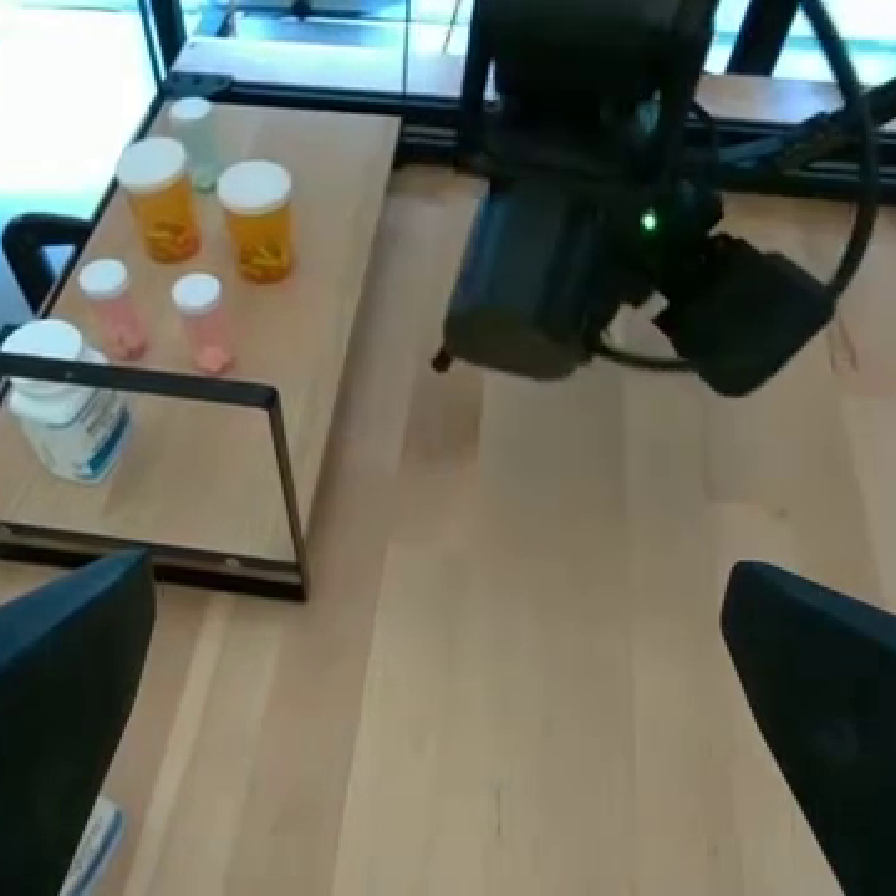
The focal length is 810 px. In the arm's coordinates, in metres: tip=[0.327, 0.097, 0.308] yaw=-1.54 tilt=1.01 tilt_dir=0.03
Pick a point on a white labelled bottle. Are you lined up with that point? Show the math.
White labelled bottle: at (73, 409)
Going straight down, the gripper lands: below the picture
Error right in the picture ~ -0.158 m
Error up in the picture ~ 0.214 m
Picture right, in the arm's axes = (cos(yaw), sin(yaw)) = (cos(-1.54), sin(-1.54)) = (0.031, -1.000)
Picture up, in the arm's axes = (-sin(yaw), cos(yaw)) = (1.000, 0.031)
Move = error right * picture right + error up * picture up = -0.158 * (0.031, -1.000) + 0.214 * (1.000, 0.031) = (0.209, 0.165) m
New position = tip + move = (0.327, 0.097) + (0.209, 0.165) = (0.536, 0.262) m
Distance to move = sqrt(0.209**2 + 0.165**2) = 0.266 m
Lined up (within 0.02 m)? 0.266 >= 0.02, so no
